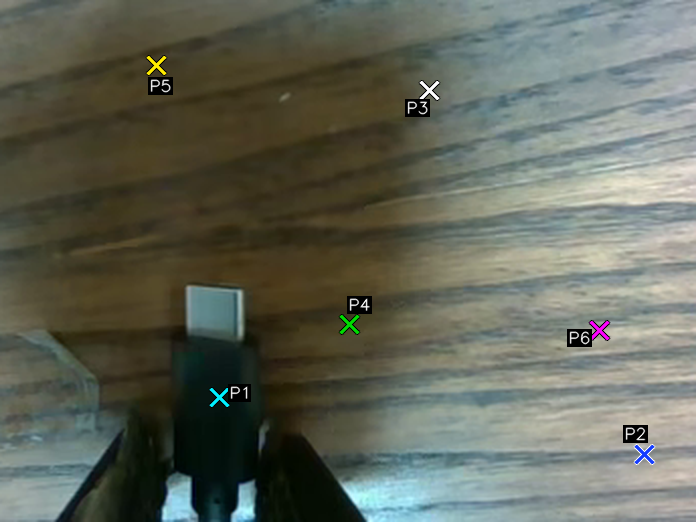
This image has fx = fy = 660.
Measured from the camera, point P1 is 8.9 cm away.
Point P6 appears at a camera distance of 9.8 cm.
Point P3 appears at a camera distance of 8.5 cm.
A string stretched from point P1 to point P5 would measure 4.5 cm.
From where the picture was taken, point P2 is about 10.5 cm away.
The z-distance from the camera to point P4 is 9.3 cm.
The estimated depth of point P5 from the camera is 7.9 cm.
